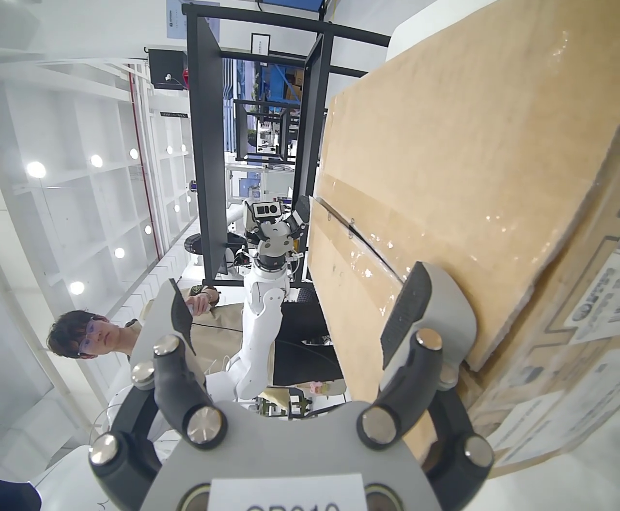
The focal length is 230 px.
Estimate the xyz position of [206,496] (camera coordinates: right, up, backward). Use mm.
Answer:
(-19, -49, -46)

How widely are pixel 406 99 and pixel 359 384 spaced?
18.8 cm

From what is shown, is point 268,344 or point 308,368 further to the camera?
point 308,368

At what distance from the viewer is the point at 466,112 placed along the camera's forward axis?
0.08 meters

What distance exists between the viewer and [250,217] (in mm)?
400

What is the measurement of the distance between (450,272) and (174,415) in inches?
4.04

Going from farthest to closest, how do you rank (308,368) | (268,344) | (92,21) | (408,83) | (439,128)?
(92,21), (308,368), (268,344), (408,83), (439,128)

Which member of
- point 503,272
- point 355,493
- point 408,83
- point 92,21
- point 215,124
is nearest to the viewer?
point 355,493

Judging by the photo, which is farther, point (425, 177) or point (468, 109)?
point (425, 177)

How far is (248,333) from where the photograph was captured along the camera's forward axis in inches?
22.54

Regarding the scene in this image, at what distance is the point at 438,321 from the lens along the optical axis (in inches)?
2.97

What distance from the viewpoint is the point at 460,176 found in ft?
0.28

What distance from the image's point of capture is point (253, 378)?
0.60 metres

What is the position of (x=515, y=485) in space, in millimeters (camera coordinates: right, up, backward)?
(204, -216, -194)

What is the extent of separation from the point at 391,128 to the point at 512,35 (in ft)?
0.23

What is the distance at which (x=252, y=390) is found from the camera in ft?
2.01

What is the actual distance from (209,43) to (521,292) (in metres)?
0.86

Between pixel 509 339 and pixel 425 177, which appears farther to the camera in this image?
pixel 425 177

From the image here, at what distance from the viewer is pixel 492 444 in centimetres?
10.6

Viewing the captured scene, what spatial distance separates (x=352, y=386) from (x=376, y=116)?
19.9cm

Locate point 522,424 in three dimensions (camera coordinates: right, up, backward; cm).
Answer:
(10.4, -7.9, -10.1)

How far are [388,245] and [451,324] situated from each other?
0.223 feet

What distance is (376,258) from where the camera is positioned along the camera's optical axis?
0.15m
